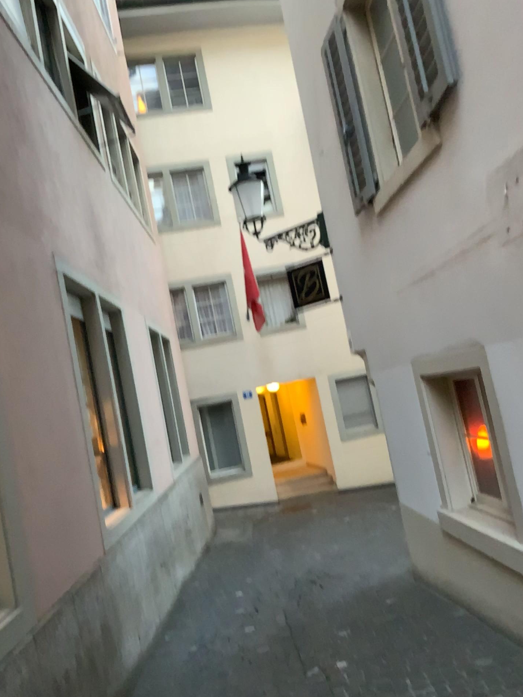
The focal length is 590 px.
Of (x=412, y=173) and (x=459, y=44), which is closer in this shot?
(x=459, y=44)

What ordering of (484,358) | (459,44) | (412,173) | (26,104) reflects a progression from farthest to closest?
(26,104), (412,173), (484,358), (459,44)

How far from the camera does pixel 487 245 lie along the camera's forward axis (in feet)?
10.2

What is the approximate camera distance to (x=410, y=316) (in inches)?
176

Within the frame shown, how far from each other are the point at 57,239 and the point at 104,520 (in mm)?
2265

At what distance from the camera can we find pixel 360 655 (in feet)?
12.7

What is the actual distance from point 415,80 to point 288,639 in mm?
3930

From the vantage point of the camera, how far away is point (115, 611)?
4.27 m

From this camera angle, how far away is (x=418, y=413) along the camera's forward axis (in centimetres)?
469

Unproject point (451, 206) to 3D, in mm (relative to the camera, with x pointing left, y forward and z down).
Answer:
(-1107, 3430, -827)

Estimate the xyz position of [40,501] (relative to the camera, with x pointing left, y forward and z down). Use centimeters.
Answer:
(127, 339, 88)

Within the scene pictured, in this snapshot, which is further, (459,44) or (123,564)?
(123,564)

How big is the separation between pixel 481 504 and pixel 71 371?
3140mm

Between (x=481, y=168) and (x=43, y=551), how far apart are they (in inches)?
123

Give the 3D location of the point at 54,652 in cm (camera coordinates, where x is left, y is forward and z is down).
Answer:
(108, 311, 160)

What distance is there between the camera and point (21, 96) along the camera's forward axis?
175 inches

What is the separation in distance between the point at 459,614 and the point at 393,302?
2.36 metres

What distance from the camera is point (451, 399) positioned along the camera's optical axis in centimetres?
439

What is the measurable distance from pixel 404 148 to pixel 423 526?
3.03 m

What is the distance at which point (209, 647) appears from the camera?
4.53 meters

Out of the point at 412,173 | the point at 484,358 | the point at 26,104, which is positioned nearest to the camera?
the point at 484,358

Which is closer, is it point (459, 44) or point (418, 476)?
point (459, 44)

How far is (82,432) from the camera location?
4524 millimetres
